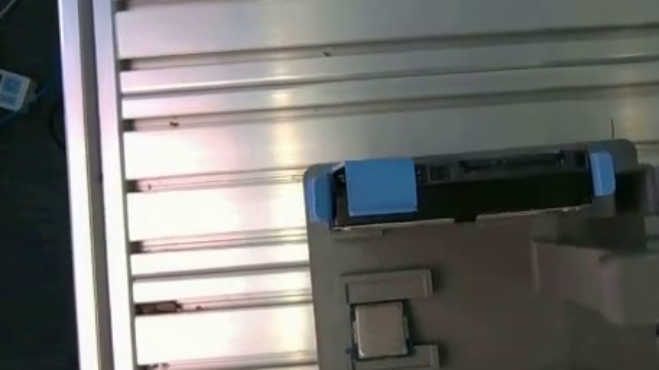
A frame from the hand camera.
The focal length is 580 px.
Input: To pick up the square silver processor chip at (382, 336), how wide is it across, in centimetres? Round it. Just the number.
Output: 3
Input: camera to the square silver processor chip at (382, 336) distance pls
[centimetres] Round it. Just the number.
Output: 35
